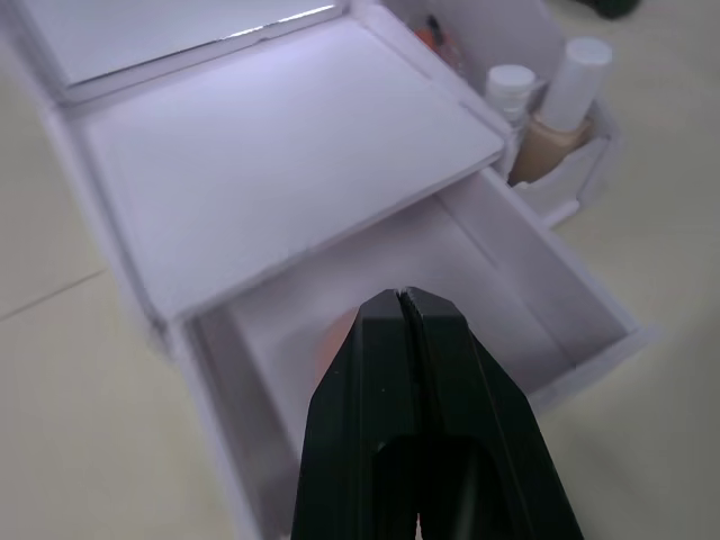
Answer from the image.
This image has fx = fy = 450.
[request] Could you estimate how much farther the spot at x=609, y=132 is from the camera than the spot at x=160, y=260 in meters? A rough figure will do. Answer in JSON.
[reply] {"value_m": 0.11}
[request] Depth estimate for the spot at x=322, y=98, please. Use meters. A rough figure will do. Answer in JSON.
[reply] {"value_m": 0.21}
[request] Measure the straight-line distance from the spot at x=570, y=298 to the spot at x=155, y=114. Use meters. A rough figure will do. Answer in JSON.
[reply] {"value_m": 0.20}
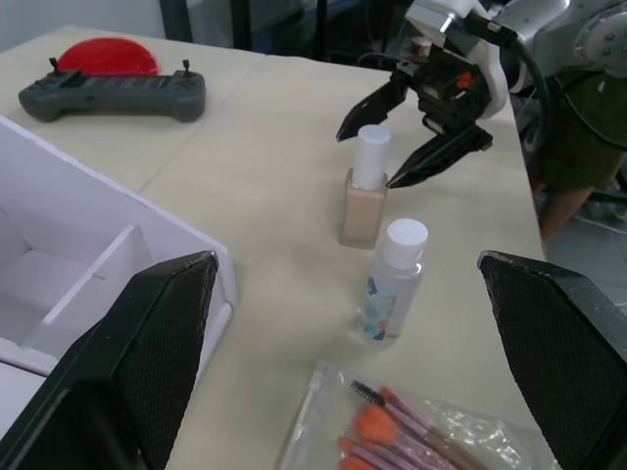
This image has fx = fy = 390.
[request] Depth estimate for the spot at x=249, y=239, please. Use meters. A rough figure will do. Answer in JSON.
[reply] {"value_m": 0.35}
[request] Measure the straight-line distance from the spot at x=249, y=239 to the spot at x=246, y=287. Use meters. A rough figure will do. Answer in JSON.
[reply] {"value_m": 0.05}
